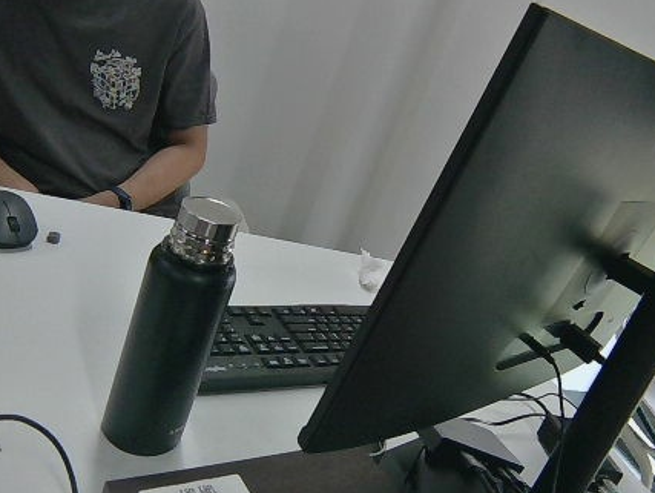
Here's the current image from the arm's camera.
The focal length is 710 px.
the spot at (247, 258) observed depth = 40 inches
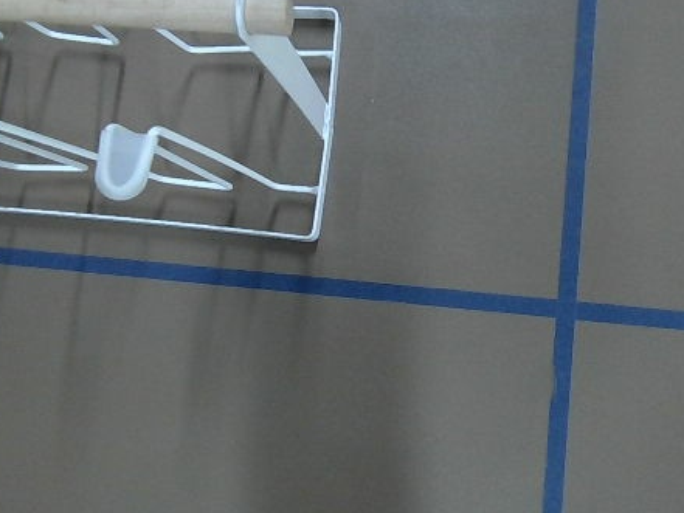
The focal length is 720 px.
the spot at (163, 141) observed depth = 16 inches
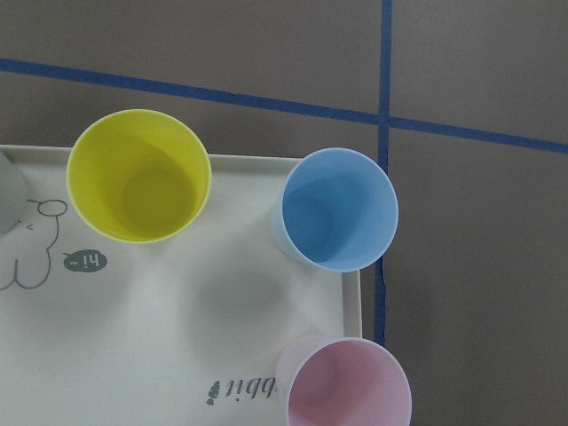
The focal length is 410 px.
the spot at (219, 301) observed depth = 12 inches
